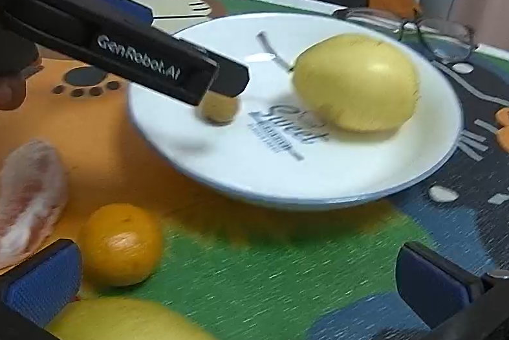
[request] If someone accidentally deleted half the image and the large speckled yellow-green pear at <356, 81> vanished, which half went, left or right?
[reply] right
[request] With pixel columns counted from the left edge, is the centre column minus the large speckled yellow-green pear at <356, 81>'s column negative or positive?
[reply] negative
